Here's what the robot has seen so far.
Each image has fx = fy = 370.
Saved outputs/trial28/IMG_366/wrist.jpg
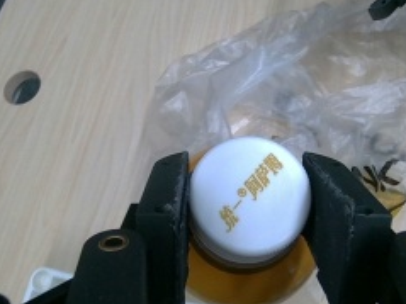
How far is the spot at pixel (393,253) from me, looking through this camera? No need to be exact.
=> roughly 3 inches
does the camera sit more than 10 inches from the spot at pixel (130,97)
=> yes
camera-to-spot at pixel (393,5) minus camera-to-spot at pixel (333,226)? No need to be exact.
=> roughly 8 inches
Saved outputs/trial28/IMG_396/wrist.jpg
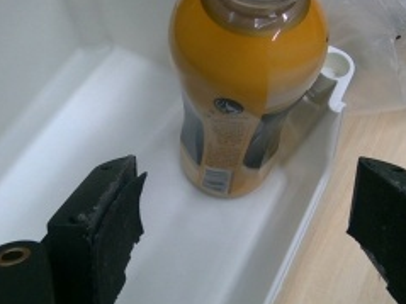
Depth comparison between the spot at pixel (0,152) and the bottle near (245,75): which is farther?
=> the spot at pixel (0,152)
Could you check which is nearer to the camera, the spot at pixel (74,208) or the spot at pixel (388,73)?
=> the spot at pixel (74,208)
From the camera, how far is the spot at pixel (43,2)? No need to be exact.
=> roughly 9 inches
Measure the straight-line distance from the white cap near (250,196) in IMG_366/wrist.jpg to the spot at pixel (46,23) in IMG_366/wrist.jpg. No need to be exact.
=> roughly 20 inches
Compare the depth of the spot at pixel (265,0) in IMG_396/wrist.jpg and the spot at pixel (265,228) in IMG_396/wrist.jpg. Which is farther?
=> the spot at pixel (265,228) in IMG_396/wrist.jpg
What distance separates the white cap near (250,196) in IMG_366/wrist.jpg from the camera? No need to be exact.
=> roughly 3 inches
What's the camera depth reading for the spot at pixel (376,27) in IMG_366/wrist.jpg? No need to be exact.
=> roughly 16 inches
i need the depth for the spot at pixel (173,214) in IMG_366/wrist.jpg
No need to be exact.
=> roughly 3 inches
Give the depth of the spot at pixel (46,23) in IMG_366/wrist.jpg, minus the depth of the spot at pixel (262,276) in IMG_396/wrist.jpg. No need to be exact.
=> 12 inches
